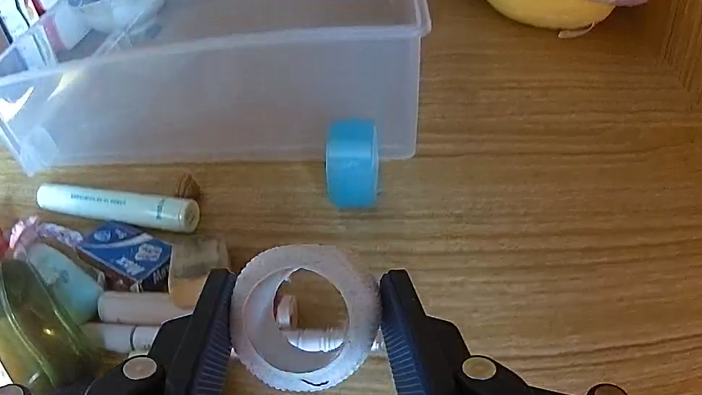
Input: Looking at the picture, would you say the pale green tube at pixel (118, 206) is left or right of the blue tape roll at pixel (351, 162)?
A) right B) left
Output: B
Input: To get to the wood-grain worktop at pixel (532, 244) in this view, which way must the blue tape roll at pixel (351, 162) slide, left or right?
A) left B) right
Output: B
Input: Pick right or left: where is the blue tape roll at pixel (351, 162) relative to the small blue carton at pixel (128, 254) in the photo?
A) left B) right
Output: B
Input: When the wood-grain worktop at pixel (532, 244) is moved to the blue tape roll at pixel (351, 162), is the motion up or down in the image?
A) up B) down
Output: A
